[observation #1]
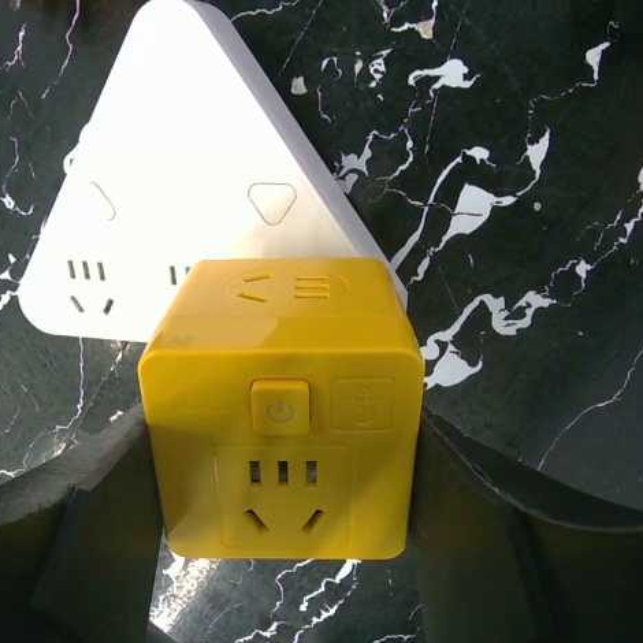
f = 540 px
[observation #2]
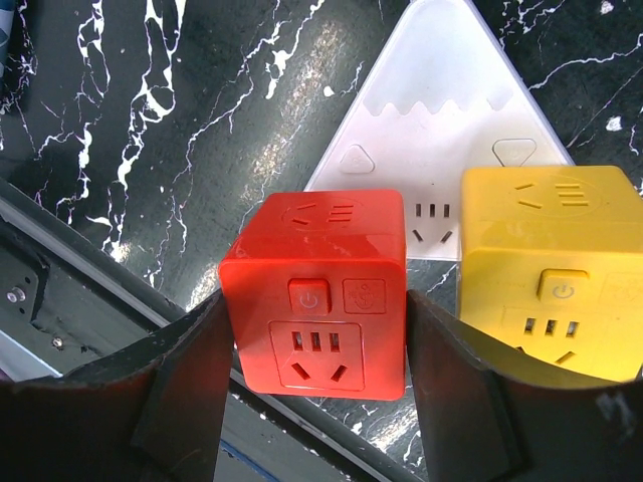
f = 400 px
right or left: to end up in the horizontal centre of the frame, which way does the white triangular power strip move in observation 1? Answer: right
